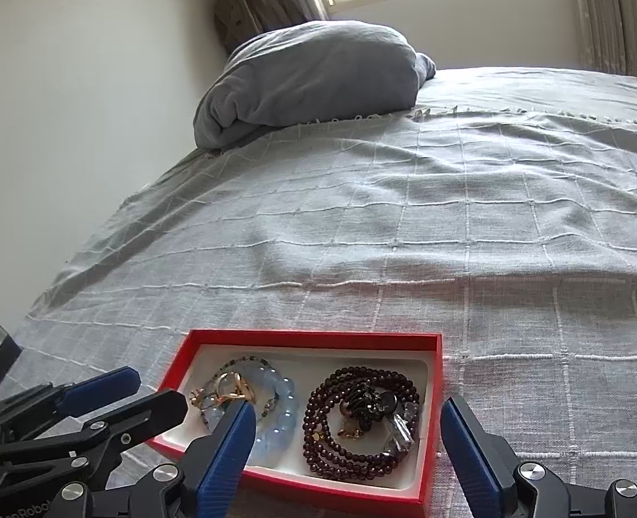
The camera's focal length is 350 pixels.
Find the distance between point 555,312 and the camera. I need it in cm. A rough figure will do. 21 cm.
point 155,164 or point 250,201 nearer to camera Point 250,201.
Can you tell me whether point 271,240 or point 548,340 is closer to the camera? Point 548,340.
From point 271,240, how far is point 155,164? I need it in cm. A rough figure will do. 150 cm.
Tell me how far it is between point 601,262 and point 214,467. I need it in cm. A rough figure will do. 29 cm.
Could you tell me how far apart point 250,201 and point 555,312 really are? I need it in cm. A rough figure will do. 46 cm.
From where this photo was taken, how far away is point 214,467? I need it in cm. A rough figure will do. 8 cm.
